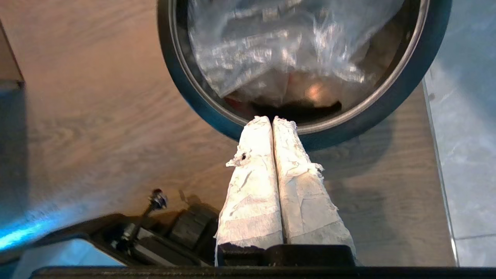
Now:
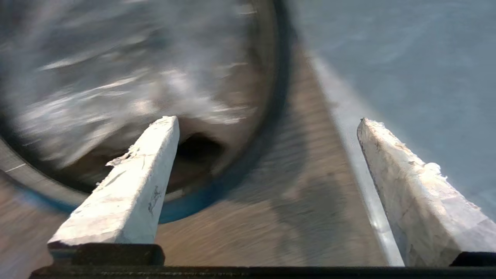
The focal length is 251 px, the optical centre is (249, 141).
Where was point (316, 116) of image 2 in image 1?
[408, 105]
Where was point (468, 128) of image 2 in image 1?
out of view
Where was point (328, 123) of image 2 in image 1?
[420, 114]
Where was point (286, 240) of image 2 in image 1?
[349, 221]
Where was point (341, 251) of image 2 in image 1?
[405, 246]
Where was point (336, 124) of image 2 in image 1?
[430, 117]
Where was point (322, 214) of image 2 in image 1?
[393, 205]
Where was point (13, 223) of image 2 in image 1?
[128, 151]
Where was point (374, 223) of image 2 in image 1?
[450, 228]
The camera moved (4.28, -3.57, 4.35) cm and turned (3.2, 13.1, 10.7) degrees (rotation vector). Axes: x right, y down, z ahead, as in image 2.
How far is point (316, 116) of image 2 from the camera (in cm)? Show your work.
Same point in image 1: (408, 105)
Lens distortion: small
Corrected for the turn = (408, 105) rotated by (-3.2, -13.1, -10.7) degrees = (329, 101)
Disparity in y = 101 - 116 = -15 px
Pixels from centre = 101 - 141 = -40 px
Depth = (focal length * move down - pixels from centre * move ahead) / disparity = (251 * (-3.57) - (-40) * 4.35) / (-15) = (-896.07 - (-174)) / (-15) = -722.07 / (-15) = 48.1 cm
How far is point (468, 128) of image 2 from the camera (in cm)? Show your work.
Same point in image 1: out of view, so can't triangulate
Depth: about 50.3 cm
